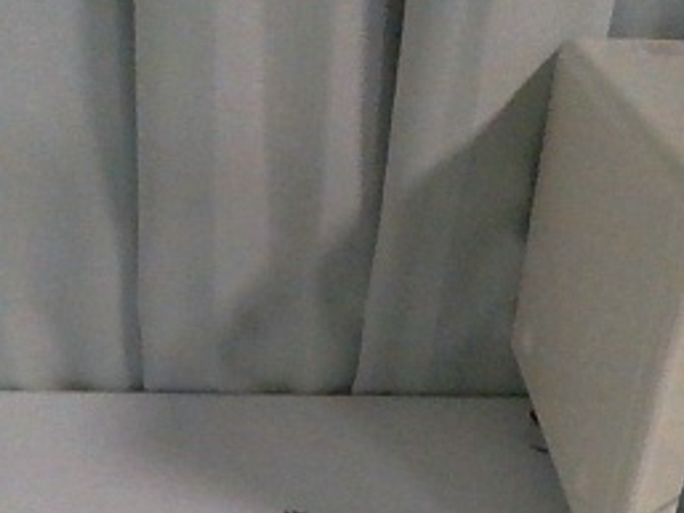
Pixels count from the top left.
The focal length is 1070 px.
From the viewpoint of this photo, the point at column 81, row 187 is 0.521 metres away.
Relative to the camera, the point at column 536, row 439 is deeper than the point at column 624, row 232 by 0.135 metres.
The z-distance from the camera to the point at column 232, row 142 is 0.509 metres.
Of the two, the point at column 640, row 314 and the point at column 483, row 19, the one nearest the camera is the point at column 640, row 314.
The point at column 597, row 503 appears at a camera distance of 0.441 metres.
Going straight from the point at column 483, row 19 to the point at column 597, row 503 covers 0.217 metres.
